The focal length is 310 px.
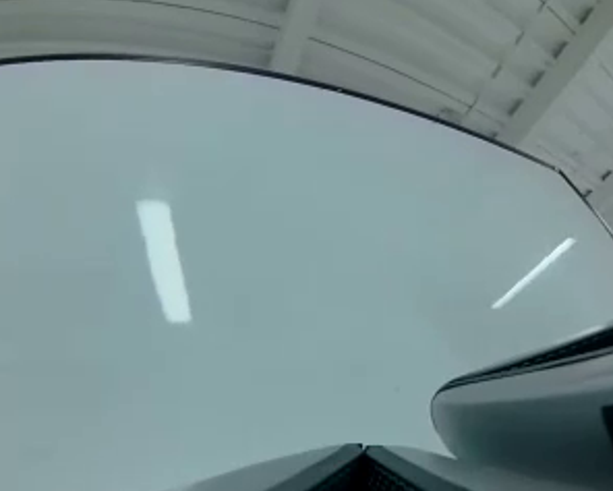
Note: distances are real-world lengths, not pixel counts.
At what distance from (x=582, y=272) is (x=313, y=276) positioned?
34.5cm

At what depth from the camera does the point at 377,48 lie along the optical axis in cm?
142.7

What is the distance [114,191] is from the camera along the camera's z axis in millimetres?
195

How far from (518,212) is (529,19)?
1796mm

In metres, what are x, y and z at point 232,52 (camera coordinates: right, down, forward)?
(-0.356, -0.898, 1.386)

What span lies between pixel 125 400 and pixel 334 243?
0.149 metres

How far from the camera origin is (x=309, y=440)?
12.2 cm

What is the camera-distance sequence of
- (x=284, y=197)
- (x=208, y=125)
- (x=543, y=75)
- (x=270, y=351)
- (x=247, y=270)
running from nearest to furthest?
(x=270, y=351) → (x=247, y=270) → (x=284, y=197) → (x=208, y=125) → (x=543, y=75)

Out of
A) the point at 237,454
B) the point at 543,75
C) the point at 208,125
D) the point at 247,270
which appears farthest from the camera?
the point at 543,75

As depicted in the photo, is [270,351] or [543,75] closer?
[270,351]

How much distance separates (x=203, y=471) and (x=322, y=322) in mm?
93

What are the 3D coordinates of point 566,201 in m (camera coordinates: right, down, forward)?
(0.440, -0.090, 0.433)

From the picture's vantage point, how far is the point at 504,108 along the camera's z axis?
67.49 inches

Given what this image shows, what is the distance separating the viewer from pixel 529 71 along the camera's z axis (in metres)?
1.518

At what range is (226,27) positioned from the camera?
129.5 cm

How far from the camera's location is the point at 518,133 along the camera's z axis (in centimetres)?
171.8

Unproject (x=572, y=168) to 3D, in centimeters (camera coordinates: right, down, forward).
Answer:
(227.4, -75.9, 216.2)

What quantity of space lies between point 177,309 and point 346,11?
62.90 inches

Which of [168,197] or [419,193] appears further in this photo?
[419,193]

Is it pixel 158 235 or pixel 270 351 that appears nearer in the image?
pixel 270 351

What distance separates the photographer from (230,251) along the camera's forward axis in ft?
0.604

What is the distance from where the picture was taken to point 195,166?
9.01 inches

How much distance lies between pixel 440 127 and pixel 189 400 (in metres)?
0.464
